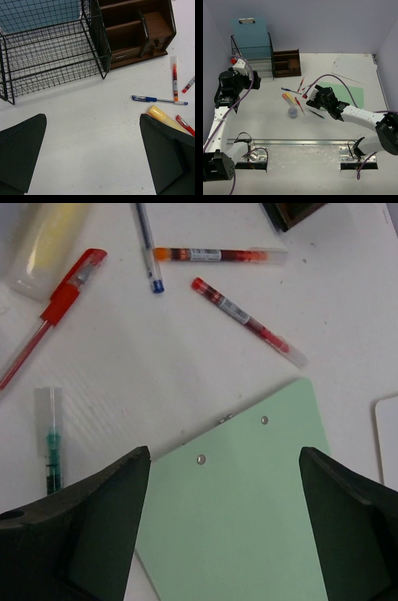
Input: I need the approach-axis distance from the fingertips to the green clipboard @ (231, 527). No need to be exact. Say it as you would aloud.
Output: three centimetres
